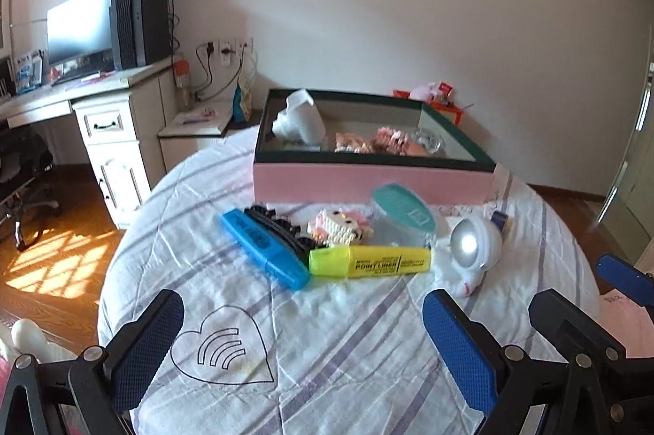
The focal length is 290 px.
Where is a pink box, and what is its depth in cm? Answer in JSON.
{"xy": [287, 171], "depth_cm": 27.2}
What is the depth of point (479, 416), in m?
0.12
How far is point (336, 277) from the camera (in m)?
0.21
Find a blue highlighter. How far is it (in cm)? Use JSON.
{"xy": [279, 262], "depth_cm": 21.1}
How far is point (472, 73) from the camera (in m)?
1.25
